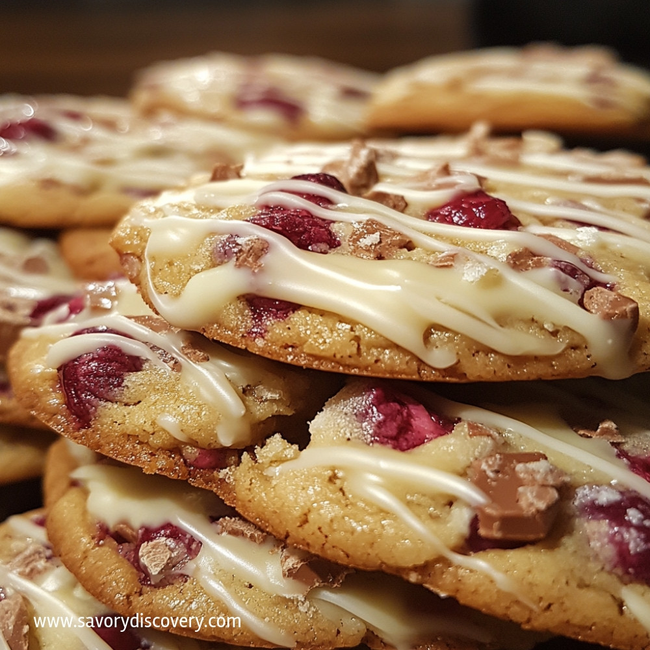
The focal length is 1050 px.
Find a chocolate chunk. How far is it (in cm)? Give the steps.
Position in the image: (517, 495)
Endpoints: (516, 540), (519, 453)
Span in the image = √((519 - 516)² + (540 - 453)²) = 87 px
Real span ≈ 1.1 cm
Distance from the camera = focal length × real span / span in the image = 1050 × 1.1 / 87 = 13.3 cm
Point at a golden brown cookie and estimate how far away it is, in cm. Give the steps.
Position in the image: (155, 386)
Endpoints: (12, 357), (305, 417)
Span in the image = √((305 - 12)² + (417 - 357)²) = 299 px
Real span ≈ 4.5 cm
Distance from the camera = focal length × real span / span in the image = 1050 × 4.5 / 299 = 15.8 cm
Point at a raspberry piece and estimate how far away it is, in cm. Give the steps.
Position in the image: (399, 420)
Endpoints: (359, 411), (450, 432)
Span in the image = √((450 - 359)² + (432 - 411)²) = 93 px
Real span ≈ 1.3 cm
Distance from the camera = focal length × real span / span in the image = 1050 × 1.3 / 93 = 14.7 cm
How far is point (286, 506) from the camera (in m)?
0.143
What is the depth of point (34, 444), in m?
0.196
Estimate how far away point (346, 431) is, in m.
0.146
